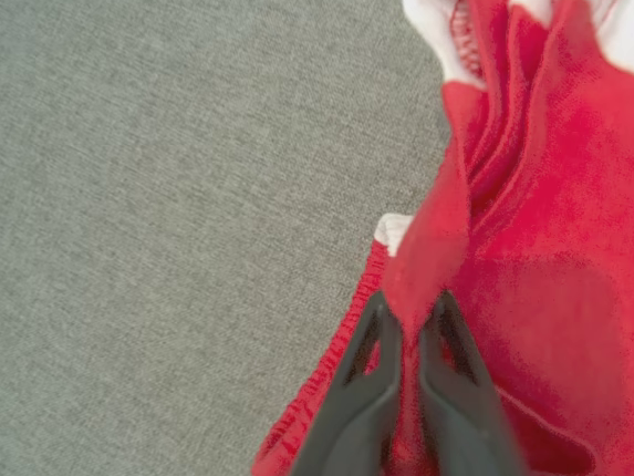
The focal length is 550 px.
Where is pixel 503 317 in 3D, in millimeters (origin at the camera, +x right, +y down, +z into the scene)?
(52, 22, 145)

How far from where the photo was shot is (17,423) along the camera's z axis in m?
0.19

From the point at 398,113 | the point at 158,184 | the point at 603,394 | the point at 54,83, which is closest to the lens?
the point at 603,394

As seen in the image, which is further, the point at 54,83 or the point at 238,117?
the point at 54,83

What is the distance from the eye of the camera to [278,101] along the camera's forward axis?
183 mm

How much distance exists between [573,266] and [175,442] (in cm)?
13.1

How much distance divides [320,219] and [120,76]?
0.09 meters

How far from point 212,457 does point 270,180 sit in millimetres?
87

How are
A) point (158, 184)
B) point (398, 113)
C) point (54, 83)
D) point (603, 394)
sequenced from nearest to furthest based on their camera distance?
point (603, 394)
point (398, 113)
point (158, 184)
point (54, 83)

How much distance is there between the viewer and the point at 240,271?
0.18 metres

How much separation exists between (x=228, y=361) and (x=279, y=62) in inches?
3.88

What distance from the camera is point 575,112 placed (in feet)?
0.49

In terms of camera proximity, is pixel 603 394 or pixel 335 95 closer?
pixel 603 394

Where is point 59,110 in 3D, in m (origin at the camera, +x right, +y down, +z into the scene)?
(-0.091, -0.045, 0.209)

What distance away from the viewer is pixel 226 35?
0.19m

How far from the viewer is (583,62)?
149 mm

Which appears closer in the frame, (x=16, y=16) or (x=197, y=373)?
(x=197, y=373)

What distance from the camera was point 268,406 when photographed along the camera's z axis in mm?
166

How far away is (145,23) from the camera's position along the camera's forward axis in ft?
0.67

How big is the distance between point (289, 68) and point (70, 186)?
87 mm

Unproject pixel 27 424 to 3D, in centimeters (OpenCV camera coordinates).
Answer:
(-9.7, 6.3, 19.3)

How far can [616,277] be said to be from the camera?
0.14m

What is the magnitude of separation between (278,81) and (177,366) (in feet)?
0.32
